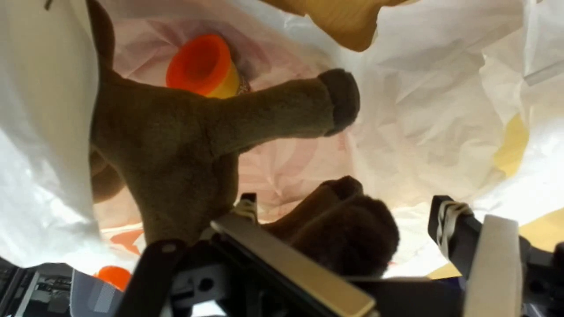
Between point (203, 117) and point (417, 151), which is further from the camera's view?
point (417, 151)

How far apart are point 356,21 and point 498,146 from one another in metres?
0.158

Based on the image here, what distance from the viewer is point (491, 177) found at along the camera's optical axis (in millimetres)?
275

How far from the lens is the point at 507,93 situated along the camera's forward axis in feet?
0.780

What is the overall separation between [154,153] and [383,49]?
171mm

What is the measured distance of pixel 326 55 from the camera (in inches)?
9.03

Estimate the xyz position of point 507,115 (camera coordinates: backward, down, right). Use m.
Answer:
(-0.247, -0.035, 0.171)

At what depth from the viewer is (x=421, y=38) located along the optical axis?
0.712 ft

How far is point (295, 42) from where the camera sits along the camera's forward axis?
22.4cm

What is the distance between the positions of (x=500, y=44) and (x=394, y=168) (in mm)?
129

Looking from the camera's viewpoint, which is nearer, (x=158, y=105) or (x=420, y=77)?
(x=158, y=105)

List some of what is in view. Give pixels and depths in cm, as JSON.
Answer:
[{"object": "yellow container", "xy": [200, 65], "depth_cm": 22.0}, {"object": "toy moose", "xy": [167, 132], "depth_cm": 14.2}]

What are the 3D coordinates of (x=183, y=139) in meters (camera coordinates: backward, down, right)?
(-0.144, -0.009, -0.044)

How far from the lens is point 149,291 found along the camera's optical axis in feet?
0.269

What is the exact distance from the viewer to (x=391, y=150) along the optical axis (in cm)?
29.2

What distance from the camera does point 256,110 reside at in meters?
0.145

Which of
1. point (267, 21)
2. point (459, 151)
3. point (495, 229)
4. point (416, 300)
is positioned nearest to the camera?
point (416, 300)

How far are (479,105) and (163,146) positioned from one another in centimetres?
23.6
